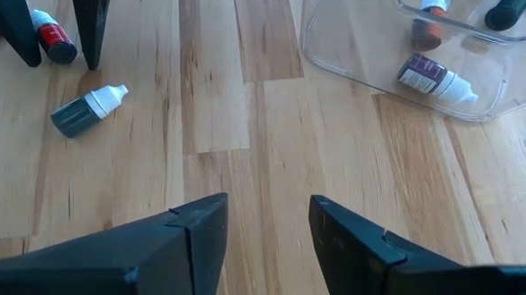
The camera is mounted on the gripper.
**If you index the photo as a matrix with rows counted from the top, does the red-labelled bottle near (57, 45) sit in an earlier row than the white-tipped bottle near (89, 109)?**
yes

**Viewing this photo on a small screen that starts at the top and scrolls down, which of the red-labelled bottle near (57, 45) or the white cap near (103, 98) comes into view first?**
the red-labelled bottle

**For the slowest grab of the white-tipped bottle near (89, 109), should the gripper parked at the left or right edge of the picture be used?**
right

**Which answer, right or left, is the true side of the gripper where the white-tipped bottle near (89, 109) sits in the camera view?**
left

